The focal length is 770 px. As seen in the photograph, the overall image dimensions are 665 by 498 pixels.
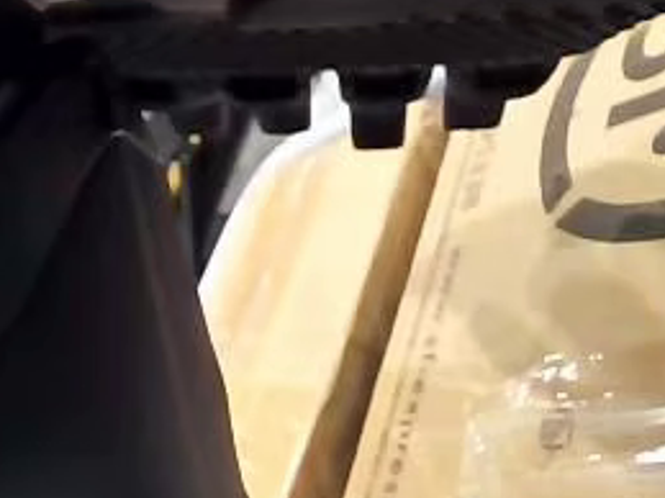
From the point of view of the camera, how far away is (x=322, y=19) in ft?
0.211

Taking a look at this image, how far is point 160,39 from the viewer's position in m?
0.065

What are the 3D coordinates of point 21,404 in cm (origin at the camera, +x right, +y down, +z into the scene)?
(-2.2, 1.1, 5.4)

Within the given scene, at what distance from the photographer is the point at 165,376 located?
0.223ft

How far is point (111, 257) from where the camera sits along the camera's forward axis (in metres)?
0.063

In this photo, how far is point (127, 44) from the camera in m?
0.065

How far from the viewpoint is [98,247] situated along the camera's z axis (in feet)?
0.202

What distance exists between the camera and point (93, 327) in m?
0.060

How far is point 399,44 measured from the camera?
0.229ft

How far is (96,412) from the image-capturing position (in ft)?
0.197

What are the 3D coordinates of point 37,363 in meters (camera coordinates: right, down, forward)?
(-0.021, 0.008, 0.055)

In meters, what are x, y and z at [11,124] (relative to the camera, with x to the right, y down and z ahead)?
(-0.023, -0.009, 0.053)
